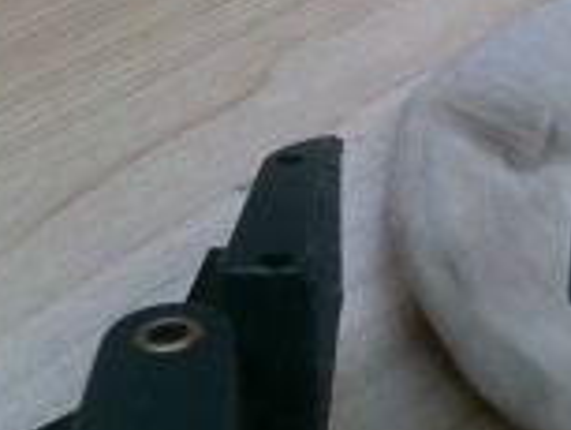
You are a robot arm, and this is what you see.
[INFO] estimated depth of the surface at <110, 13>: 15.7 centimetres
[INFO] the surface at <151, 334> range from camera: 7.4 centimetres
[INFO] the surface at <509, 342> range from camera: 11.8 centimetres
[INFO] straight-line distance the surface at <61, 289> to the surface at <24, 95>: 3.9 centimetres
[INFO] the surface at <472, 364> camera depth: 11.9 centimetres
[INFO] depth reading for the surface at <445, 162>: 13.0 centimetres
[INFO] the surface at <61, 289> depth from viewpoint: 13.0 centimetres
